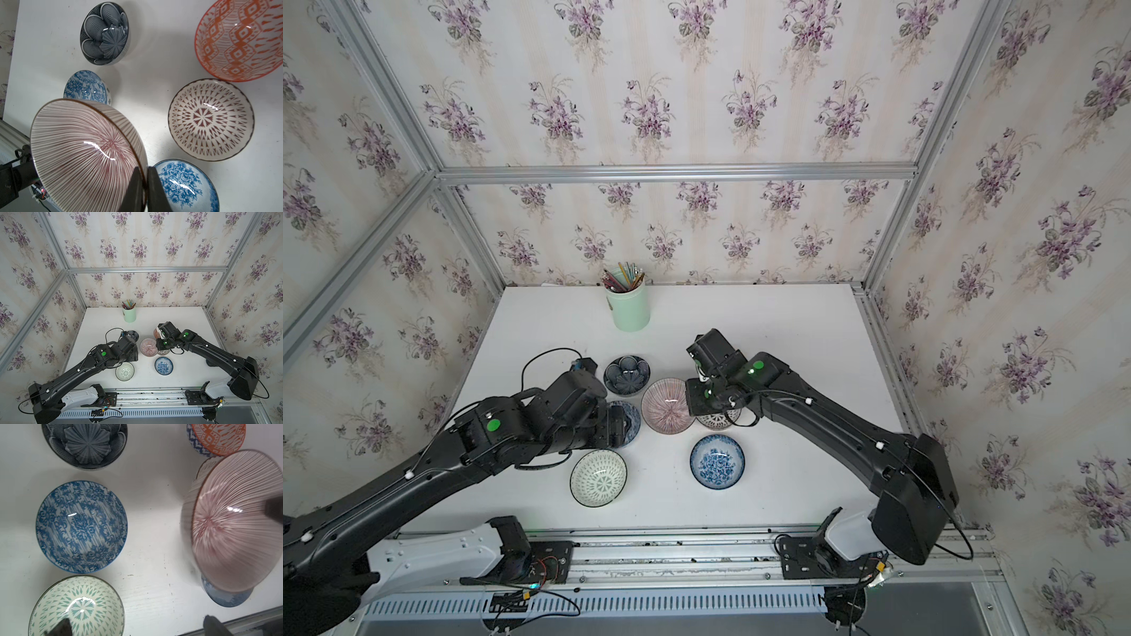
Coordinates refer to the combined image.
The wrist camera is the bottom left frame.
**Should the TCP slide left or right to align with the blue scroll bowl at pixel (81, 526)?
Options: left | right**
left

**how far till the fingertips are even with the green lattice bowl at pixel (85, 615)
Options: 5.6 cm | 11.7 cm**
11.7 cm

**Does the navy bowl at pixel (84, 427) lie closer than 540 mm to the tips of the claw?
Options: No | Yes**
Yes

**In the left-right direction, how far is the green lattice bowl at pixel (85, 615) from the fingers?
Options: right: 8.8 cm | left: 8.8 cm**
left: 8.8 cm

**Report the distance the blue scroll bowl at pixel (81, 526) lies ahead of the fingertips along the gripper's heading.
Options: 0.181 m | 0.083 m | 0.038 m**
0.181 m

